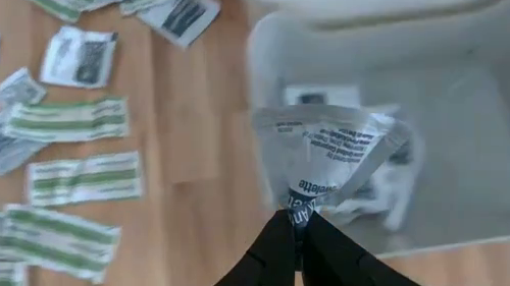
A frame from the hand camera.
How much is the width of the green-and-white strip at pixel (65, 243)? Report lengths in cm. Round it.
4 centimetres

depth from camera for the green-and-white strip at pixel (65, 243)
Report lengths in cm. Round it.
23 centimetres

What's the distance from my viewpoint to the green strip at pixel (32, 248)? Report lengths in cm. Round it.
23 centimetres

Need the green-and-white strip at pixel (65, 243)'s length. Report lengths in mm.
83 millimetres

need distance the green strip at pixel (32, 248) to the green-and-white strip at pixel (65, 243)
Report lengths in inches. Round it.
1 inch

